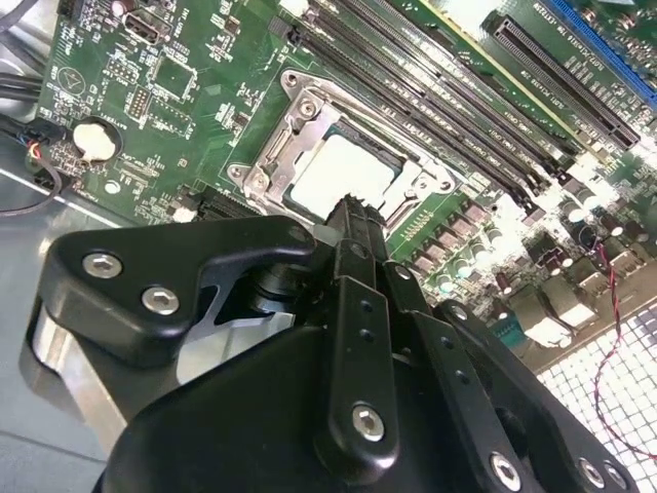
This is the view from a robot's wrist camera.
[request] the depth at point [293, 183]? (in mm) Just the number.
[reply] 208
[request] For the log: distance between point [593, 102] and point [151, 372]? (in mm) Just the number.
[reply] 201
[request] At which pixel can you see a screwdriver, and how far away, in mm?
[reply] No screwdriver visible
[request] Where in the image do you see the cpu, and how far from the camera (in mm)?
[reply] [339, 169], 202 millimeters
